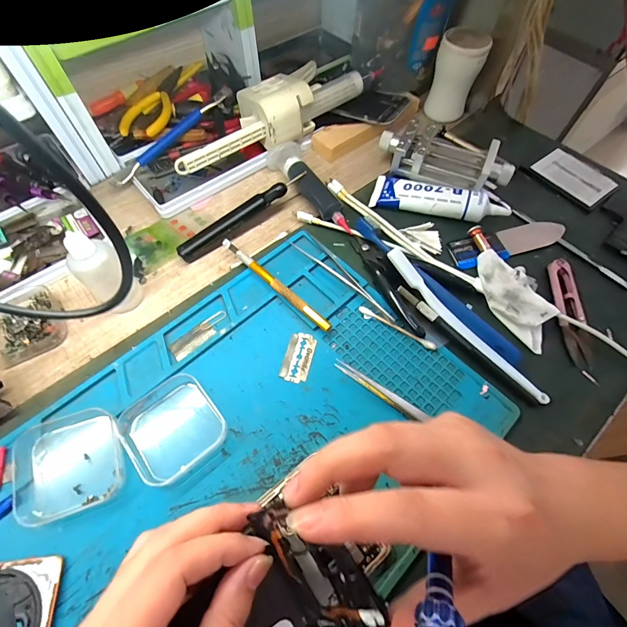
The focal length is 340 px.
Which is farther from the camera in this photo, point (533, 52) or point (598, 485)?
point (533, 52)

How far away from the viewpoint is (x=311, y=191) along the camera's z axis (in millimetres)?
358

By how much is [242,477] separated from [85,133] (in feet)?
1.17

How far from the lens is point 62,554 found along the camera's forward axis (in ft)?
0.71

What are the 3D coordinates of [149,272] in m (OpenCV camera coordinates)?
(-0.157, -0.040, 0.327)

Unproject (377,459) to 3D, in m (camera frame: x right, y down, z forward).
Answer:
(0.027, 0.062, 0.145)

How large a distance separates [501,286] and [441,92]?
0.28 meters

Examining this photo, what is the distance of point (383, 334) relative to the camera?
0.961ft

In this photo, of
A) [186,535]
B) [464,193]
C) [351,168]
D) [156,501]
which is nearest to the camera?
[186,535]

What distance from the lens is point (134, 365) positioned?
27.4 cm

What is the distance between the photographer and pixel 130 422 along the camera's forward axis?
9.93 inches

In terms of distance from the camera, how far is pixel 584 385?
0.27 meters

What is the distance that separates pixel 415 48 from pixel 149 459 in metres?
0.50

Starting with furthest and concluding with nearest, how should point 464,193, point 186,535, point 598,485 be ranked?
point 464,193 → point 598,485 → point 186,535

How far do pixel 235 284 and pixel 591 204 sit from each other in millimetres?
383

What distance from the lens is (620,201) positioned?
14.58 inches

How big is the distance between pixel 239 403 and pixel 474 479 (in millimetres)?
173

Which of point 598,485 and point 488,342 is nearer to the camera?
point 598,485

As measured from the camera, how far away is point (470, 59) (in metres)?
0.38

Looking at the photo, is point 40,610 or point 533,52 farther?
point 533,52

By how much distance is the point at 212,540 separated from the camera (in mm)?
169

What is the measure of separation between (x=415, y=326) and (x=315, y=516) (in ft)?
0.60

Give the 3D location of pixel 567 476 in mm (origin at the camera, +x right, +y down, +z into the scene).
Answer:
(142, 91, 190)
